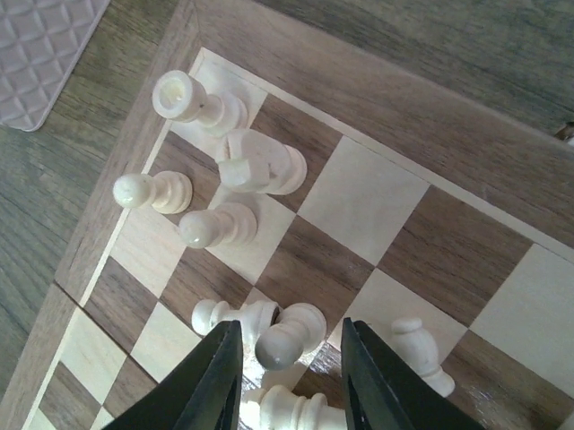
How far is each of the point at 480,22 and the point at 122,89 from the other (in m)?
0.16

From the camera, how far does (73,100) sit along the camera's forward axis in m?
0.19

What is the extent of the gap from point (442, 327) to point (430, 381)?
0.050 feet

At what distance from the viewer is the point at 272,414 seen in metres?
0.11

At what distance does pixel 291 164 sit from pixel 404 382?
0.06m

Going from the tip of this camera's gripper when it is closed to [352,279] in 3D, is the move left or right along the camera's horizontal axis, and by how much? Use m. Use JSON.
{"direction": "right", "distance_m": 0.020}

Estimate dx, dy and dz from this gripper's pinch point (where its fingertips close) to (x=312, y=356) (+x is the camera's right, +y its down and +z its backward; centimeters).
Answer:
(0.7, 1.3, -2.0)

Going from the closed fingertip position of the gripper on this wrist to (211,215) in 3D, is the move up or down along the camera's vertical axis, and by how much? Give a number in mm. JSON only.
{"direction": "up", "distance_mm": 34}

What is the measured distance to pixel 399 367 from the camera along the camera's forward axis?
0.07 m

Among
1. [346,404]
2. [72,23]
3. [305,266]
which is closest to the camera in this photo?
[346,404]

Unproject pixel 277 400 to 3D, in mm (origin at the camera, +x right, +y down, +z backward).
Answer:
(-2, 60, -112)

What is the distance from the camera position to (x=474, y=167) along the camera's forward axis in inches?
3.86

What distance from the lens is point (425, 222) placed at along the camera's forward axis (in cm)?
10.3

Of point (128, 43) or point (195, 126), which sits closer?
point (195, 126)

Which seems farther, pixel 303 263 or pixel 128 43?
pixel 128 43

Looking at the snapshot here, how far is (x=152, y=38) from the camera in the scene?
0.17 meters

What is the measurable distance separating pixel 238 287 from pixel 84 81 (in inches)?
5.75

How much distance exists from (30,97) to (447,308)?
0.22 m

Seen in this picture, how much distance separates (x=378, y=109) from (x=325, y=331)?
0.238 feet

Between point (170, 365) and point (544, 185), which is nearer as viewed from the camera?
point (544, 185)

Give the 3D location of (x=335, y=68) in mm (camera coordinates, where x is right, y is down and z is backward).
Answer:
(16, -47, -112)

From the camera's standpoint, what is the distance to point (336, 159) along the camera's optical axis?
0.368ft

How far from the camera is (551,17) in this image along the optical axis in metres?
0.11

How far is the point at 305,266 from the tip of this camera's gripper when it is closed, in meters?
0.03

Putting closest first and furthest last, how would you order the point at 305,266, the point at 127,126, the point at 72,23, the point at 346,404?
the point at 346,404
the point at 305,266
the point at 127,126
the point at 72,23

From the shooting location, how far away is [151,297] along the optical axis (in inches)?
5.49

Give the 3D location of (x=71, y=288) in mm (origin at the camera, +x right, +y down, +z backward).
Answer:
(-96, 33, -155)
